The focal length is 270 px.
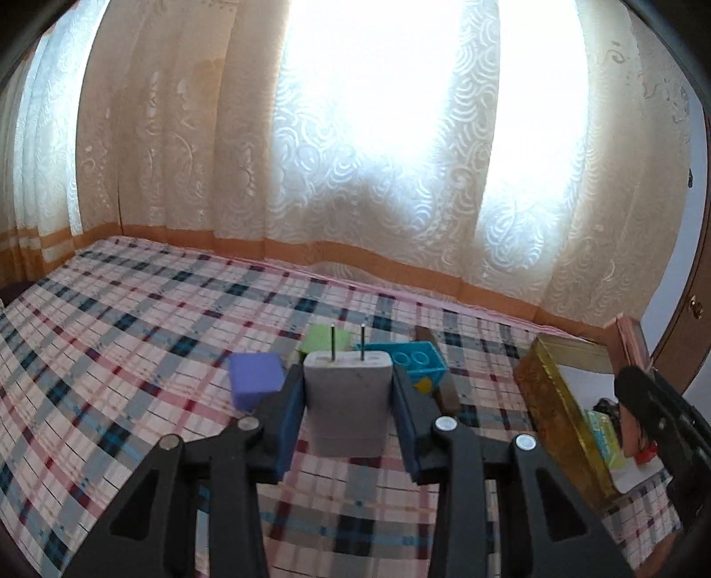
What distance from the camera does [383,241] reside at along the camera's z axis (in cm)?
35.0

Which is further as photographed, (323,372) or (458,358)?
(458,358)

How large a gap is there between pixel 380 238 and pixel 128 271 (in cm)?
35.4

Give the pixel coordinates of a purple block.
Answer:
[256, 379]

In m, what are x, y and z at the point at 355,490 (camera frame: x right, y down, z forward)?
(0.005, 0.112, 0.136)

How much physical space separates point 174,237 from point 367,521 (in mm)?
443

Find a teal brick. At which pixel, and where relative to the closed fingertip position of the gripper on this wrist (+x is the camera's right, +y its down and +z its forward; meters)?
[413,360], offset (0.048, 0.006, 0.059)

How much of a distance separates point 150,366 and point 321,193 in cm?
27.5

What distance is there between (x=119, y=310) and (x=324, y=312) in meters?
0.235

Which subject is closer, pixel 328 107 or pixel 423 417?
pixel 423 417

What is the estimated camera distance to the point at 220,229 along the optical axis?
348 millimetres

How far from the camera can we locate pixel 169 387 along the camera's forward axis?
0.167 m

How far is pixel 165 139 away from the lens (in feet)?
0.900

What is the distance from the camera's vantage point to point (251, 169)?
0.966ft

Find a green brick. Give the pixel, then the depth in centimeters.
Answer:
[321, 339], 20.5 centimeters

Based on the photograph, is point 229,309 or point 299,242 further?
point 299,242

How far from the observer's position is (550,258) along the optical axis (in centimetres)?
29.8

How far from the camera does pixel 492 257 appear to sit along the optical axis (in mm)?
323

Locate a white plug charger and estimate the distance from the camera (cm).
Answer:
[348, 400], 10.8 cm

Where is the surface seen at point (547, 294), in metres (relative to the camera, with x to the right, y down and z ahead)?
(0.311, -0.016, 0.340)

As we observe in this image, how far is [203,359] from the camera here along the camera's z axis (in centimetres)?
19.9

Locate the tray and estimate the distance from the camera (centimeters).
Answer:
(560,400), 16.7 centimeters
